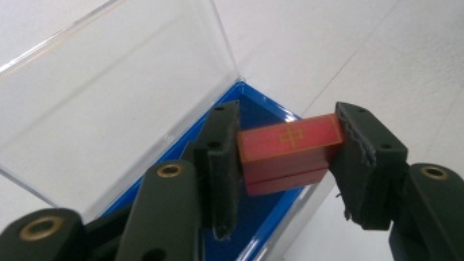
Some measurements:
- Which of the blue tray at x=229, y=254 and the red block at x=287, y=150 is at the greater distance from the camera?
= blue tray
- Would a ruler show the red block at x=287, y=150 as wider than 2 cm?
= Yes.
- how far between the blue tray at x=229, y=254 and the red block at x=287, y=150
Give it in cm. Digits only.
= 8.8
